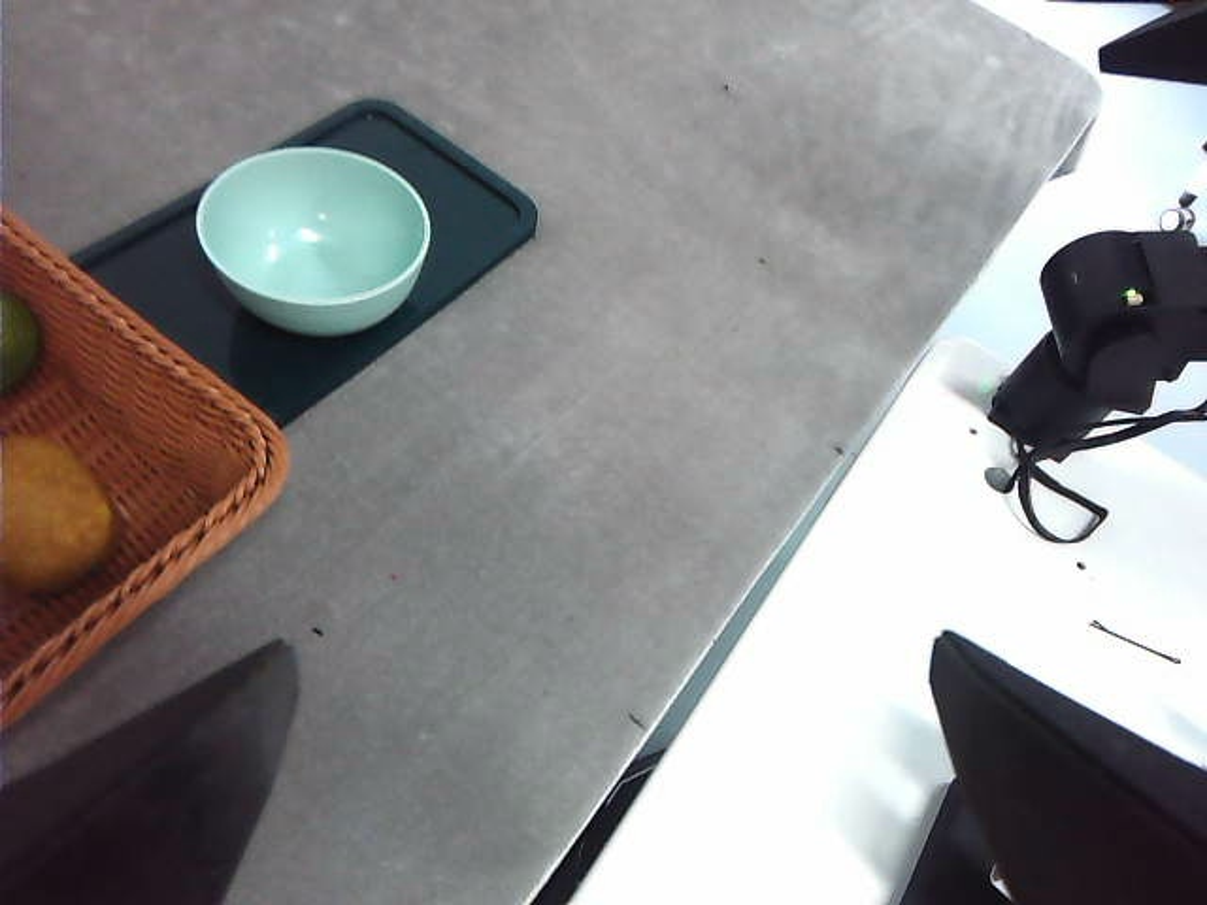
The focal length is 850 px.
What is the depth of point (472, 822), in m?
0.377
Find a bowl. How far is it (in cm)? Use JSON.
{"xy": [315, 234], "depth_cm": 52.7}
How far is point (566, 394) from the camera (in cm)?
51.4
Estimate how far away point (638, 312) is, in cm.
56.3
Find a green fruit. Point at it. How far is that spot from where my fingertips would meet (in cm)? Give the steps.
Where the fingertips would meet: pixel (624, 659), depth ~ 12.3 cm
Green fruit: pixel (19, 325), depth ~ 41.1 cm
Forward = object depth - fingertip depth = 41.1 - 12.3 = 28.8 cm
Right of the fingertips ~ -28.7 cm
Down from the fingertips ~ -9.1 cm
Distance = sqrt(forward**2 + right**2 + down**2) = sqrt(28.8**2 + (-28.7)**2 + (-9.1)**2) = 41.7 cm
